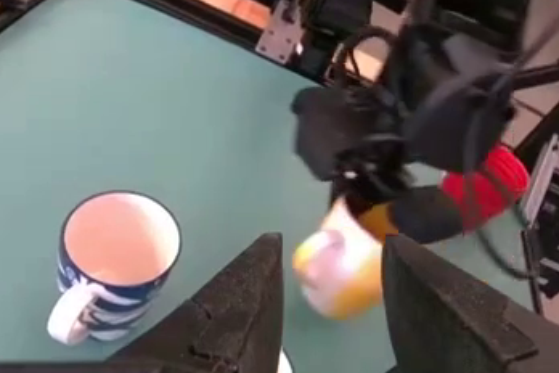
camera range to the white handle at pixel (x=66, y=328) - 34.3 cm
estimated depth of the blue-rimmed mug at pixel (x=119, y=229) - 37.8 cm
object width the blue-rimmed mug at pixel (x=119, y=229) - 7.5 cm
